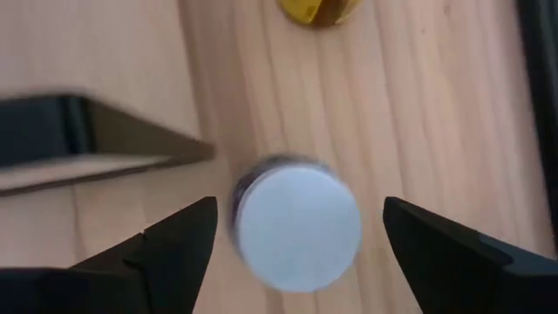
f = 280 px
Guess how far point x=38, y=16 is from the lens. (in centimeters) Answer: 20.5 cm.
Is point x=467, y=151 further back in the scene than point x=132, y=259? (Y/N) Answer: Y.
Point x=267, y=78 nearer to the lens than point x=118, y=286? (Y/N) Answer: N.
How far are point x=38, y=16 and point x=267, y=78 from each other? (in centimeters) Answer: 17.1 cm.
